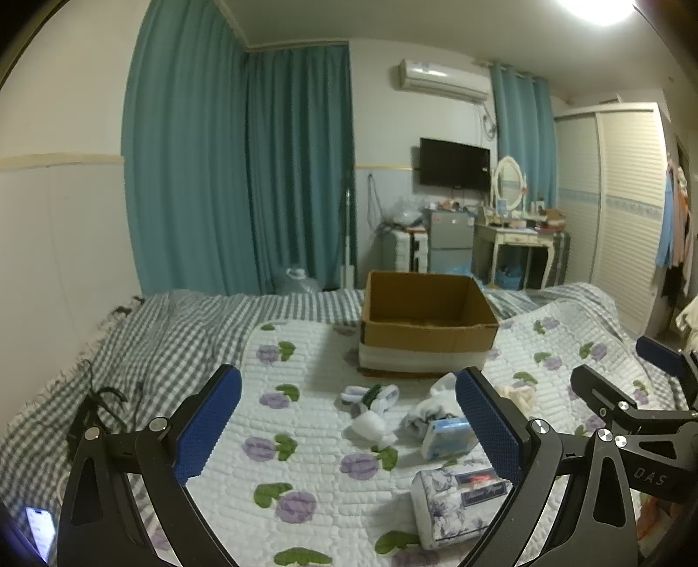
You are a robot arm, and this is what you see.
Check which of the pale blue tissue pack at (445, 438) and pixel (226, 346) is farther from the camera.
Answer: Pixel (226, 346) lies farther out.
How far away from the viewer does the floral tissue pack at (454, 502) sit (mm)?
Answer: 175 mm or so.
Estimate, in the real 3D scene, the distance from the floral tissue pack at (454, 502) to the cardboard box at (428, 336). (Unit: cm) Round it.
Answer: approx 24 cm
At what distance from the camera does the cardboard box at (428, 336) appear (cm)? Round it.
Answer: Roughly 38 cm.
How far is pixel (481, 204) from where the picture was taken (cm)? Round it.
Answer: Around 212 cm.
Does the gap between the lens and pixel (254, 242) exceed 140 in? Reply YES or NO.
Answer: NO
